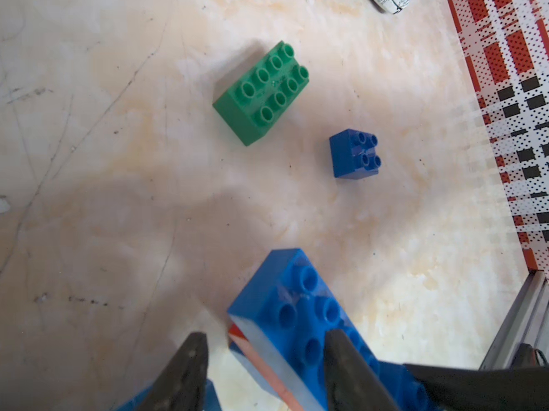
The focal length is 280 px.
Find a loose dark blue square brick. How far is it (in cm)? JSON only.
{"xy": [356, 153], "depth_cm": 21.3}
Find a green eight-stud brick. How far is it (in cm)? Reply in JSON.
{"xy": [261, 93], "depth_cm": 16.5}
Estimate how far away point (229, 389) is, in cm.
14.2
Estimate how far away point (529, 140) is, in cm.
49.4
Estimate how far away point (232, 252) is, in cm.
15.6
